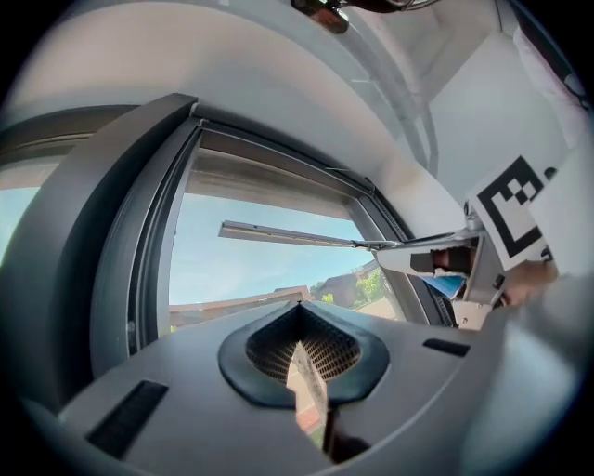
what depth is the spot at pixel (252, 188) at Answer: Close to 45.6 cm.
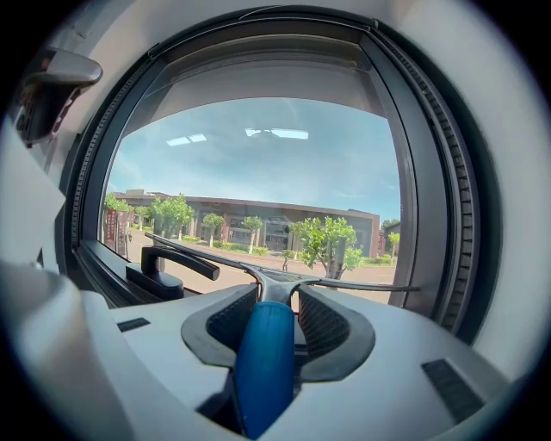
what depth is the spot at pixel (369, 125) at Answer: Close to 26.6 cm.
